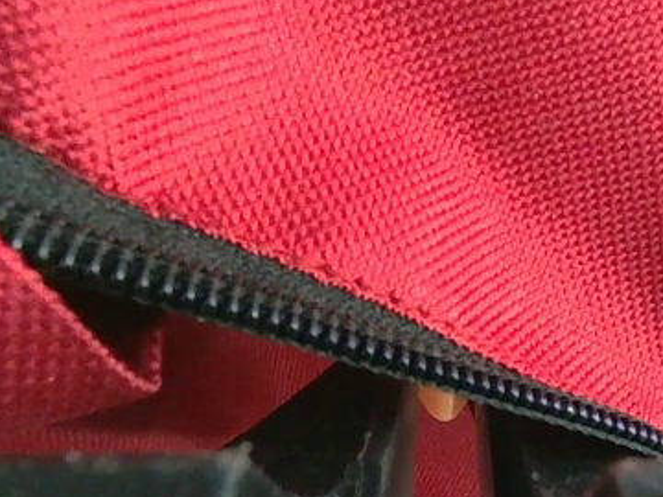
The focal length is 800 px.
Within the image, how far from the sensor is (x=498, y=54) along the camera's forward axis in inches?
3.49

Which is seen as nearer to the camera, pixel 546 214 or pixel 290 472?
pixel 290 472

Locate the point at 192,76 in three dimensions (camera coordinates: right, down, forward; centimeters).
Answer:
(-1.3, -1.7, 8.0)

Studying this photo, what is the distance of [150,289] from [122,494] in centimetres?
3.6

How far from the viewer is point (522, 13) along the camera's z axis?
0.286ft

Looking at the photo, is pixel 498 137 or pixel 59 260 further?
pixel 498 137

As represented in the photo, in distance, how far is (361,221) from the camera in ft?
0.28

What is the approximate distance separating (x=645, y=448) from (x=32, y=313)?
0.06 meters

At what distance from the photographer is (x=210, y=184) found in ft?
0.26

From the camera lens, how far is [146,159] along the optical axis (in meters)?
0.08

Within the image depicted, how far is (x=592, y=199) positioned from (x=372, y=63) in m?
0.03

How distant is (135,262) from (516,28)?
1.91 inches

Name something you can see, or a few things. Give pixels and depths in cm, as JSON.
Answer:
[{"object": "zip", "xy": [207, 288], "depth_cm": 7.2}]

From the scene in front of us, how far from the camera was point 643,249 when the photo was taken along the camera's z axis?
0.307ft

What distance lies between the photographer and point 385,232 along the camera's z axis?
0.282 feet

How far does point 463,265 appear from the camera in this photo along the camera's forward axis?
89 millimetres

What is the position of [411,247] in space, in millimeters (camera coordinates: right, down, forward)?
(9, 0, 87)
